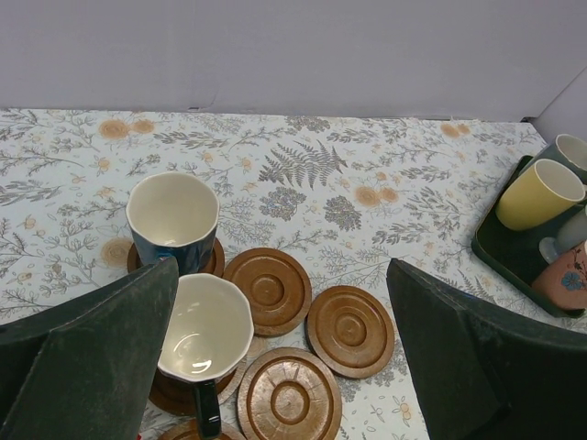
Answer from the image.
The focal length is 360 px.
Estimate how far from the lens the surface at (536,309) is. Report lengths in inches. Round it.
20

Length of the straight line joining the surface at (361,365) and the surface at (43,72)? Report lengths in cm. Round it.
54

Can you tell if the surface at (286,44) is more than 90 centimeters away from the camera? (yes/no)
No

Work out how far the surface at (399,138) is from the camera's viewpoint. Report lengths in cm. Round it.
66

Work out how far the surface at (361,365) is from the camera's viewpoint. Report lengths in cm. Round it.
40

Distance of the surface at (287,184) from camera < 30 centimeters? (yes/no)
No

